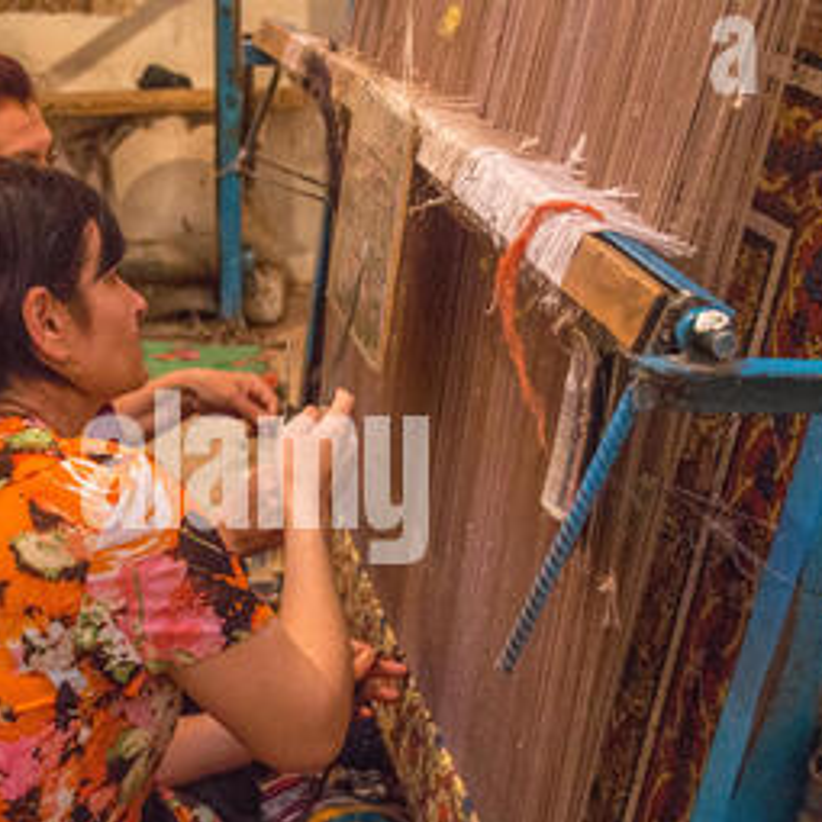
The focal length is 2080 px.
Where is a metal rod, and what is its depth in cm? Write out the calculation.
Location: (572, 527)
Opposite edges: (504, 672), (636, 391)
Size in pixels = sqrt((636 - 504)^2 + (672 - 391)^2) = 310 px
Actual size ≈ 27.9 cm
Distance = focal length * actual size / size in pixels = 2080 * 27.9 / 310 = 187.2 cm
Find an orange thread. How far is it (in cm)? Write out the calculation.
Location: (510, 298)
Opposite edges: (539, 204), (543, 449)
Size in pixels = sqrt((543 - 539)^2 + (449 - 204)^2) = 245 px
Actual size ≈ 23.9 cm
Distance = focal length * actual size / size in pixels = 2080 * 23.9 / 245 = 202.9 cm
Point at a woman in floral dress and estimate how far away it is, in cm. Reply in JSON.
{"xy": [40, 626], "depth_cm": 220.9}
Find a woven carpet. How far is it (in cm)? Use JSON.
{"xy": [730, 494], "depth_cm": 237.1}
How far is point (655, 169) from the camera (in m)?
2.003
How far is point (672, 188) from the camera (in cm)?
197.4
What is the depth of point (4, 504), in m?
2.217
